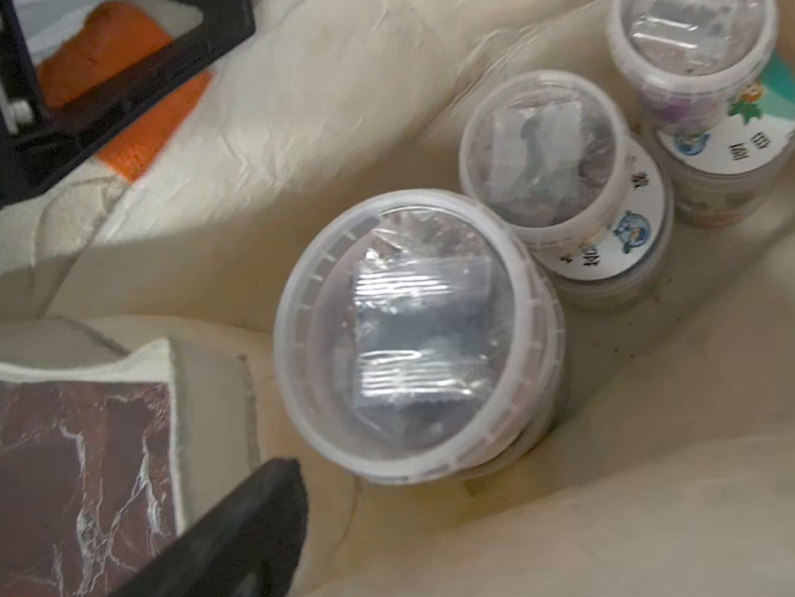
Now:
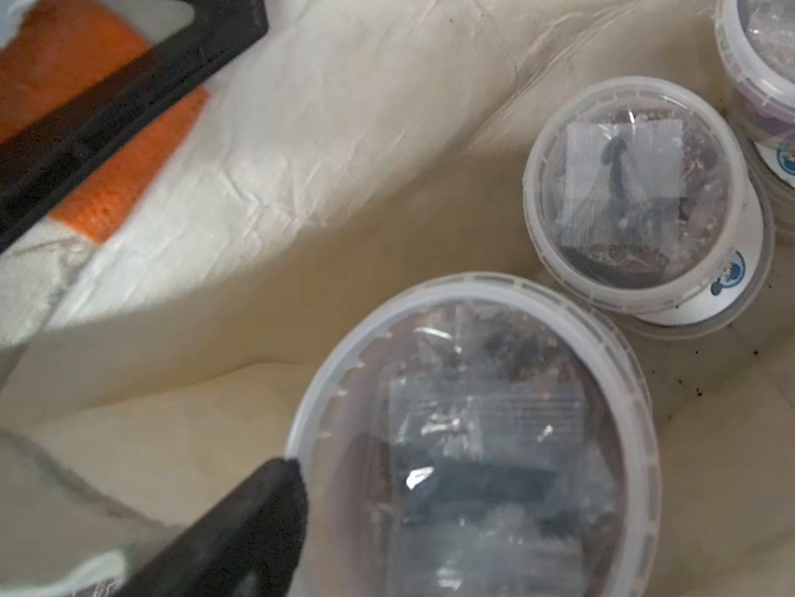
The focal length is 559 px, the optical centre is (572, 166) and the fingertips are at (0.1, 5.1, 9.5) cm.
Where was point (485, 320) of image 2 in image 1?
[423, 221]
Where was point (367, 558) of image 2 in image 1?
[336, 383]
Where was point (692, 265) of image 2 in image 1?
[586, 206]
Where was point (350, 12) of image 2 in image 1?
[317, 21]
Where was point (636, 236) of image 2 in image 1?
[546, 191]
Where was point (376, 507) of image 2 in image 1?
[343, 351]
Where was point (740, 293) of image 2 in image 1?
[646, 251]
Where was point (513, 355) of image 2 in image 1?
[442, 243]
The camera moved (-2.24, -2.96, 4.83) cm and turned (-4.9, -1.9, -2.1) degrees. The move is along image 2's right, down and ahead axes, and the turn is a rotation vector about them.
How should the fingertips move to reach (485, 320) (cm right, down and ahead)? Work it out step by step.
In image 1: (423, 221)
Lens distortion: small
Without the rotation = (423, 221) rotated by (4.9, 1.9, 2.1) degrees = (442, 168)
Disparity in y = 168 − 320 = -152 px
Pixels from centre = 168 − 166 = 2 px
Depth = (focal length × move down − pixels from centre × move ahead) ÷ disparity = (559 × (-2.96) − 2 × 4.83) ÷ (-152) = (-1654.64 − 9.66) ÷ (-152) = -1664.3 ÷ (-152) = 10.9 cm
Right of the camera ≈ -1.7 cm
Down from the camera ≈ 2.8 cm
From the fingertips = (right, down, depth) − fingertips = (-1.7, 2.8, 10.9) − (0.1, 5.1, 9.5) = (-1.8, -2.3, 1.4) cm
Would closing now pinch that exact spot? no
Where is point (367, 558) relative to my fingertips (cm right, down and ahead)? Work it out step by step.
In image 1: (336, 383)
Lens distortion: small
Without the rotation = (336, 383) rotated by (4.9, 1.9, 2.1) degrees = (357, 319)
Disparity in y = 319 − 558 = -239 px
Pixels from centre = 319 − 166 = 153 px
Depth = (focal length × move down − pixels from centre × move ahead) ÷ disparity = (559 × (-2.96) − 153 × 4.83) ÷ (-239) = (-1654.64 − 738.99) ÷ (-239) = -2393.63 ÷ (-239) = 10.0 cm
Right of the camera ≈ -3.7 cm
Down from the camera ≈ 6.5 cm
From the fingertips = (right, down, depth) − fingertips = (-3.7, 6.5, 10.0) − (0.1, 5.1, 9.5) = (-3.8, 1.4, 0.5) cm
Would closing now pinch that exact spot? maybe
